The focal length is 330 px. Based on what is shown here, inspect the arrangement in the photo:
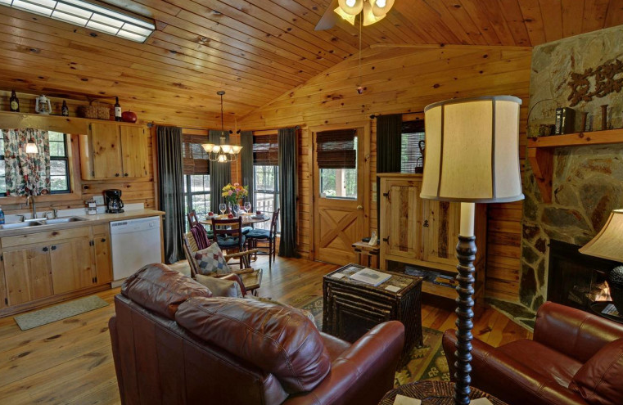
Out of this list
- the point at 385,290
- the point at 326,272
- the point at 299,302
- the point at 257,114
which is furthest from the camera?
the point at 257,114

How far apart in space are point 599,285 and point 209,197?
5.63m

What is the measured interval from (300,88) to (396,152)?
80.9 inches

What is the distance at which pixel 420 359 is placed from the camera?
108 inches

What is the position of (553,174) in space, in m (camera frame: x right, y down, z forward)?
(2.36, -0.27, 3.23)

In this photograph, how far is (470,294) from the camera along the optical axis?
1132 mm

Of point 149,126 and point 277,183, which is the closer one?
point 149,126

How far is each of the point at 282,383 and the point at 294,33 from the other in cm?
376

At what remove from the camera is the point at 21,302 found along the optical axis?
147 inches

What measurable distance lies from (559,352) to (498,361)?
0.70 meters

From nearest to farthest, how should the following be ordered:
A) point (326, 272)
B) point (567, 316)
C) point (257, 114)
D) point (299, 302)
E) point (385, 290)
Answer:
point (567, 316), point (385, 290), point (299, 302), point (326, 272), point (257, 114)

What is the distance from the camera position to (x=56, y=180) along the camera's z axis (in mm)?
4472

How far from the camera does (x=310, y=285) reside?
4.48m

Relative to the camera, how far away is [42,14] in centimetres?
283

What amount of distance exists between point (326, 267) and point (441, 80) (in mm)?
3105

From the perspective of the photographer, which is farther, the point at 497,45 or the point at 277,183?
the point at 277,183

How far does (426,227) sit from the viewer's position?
3.66 meters

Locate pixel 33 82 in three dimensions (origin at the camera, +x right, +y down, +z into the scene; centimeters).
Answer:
(-318, -138, 387)

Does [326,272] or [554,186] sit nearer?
[554,186]

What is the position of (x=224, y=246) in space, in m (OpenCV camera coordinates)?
(-1.21, 0.62, 4.72)

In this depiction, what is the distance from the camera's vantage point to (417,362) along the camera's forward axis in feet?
8.90

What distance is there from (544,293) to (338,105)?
3.52m

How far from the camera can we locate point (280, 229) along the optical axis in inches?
243
